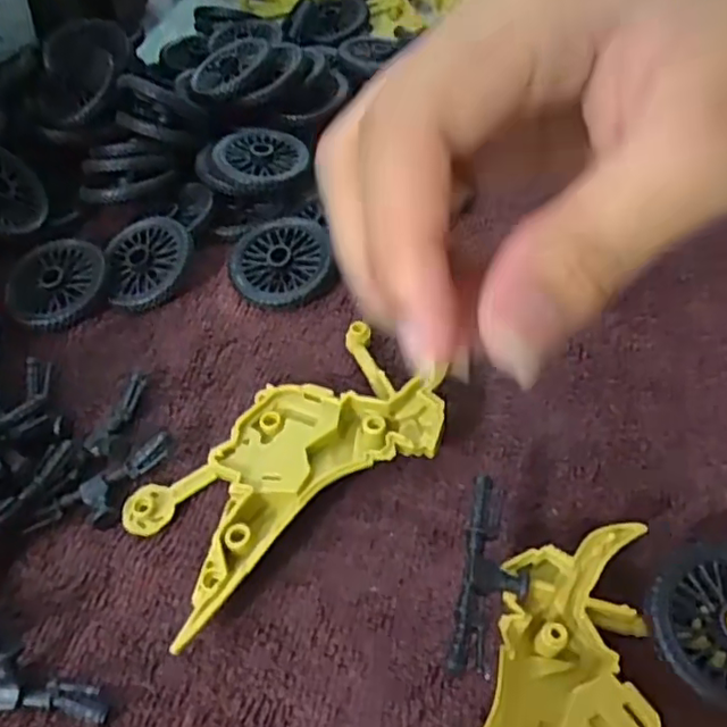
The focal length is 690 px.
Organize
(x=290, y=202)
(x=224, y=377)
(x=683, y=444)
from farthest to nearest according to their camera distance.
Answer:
1. (x=290, y=202)
2. (x=224, y=377)
3. (x=683, y=444)

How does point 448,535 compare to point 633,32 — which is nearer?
point 633,32

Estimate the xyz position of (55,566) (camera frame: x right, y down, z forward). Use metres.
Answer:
(-0.083, 0.054, 0.185)

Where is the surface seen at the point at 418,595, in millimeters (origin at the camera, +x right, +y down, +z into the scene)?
(14, 59, 175)

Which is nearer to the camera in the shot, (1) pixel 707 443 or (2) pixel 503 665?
(2) pixel 503 665

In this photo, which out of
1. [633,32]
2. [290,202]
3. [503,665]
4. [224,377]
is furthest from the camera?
[290,202]

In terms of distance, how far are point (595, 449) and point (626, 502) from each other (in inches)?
0.70

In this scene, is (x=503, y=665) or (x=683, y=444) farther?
(x=683, y=444)

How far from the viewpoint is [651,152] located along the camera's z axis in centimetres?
12.3

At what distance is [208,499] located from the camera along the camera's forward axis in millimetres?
194

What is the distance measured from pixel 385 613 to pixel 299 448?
0.166ft

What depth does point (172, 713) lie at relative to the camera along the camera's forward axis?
0.160 metres

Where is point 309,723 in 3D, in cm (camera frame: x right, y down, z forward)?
(-1.2, 8.2, 15.7)

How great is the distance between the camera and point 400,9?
1.204 ft

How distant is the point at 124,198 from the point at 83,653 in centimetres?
16.7

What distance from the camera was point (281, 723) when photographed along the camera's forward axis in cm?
15.7

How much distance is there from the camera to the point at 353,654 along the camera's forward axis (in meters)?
0.166

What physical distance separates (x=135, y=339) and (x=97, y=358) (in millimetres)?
14

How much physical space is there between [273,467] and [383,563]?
40 millimetres

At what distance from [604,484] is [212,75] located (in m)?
0.226

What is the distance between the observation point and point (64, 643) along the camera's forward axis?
0.171 m

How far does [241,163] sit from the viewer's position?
0.883 feet

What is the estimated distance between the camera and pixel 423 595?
0.175 m
